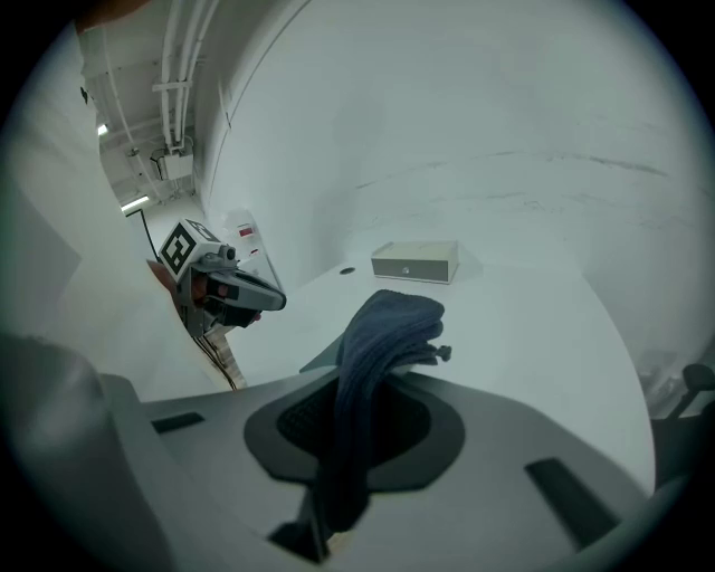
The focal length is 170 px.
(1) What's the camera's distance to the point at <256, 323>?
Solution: 44.2 centimeters.
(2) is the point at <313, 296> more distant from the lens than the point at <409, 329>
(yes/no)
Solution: Yes.
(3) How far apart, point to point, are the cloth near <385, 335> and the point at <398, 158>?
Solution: 54.0 centimeters.
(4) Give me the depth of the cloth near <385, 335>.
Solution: 8.9 centimeters.
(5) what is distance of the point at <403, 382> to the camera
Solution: 8.0 centimeters.
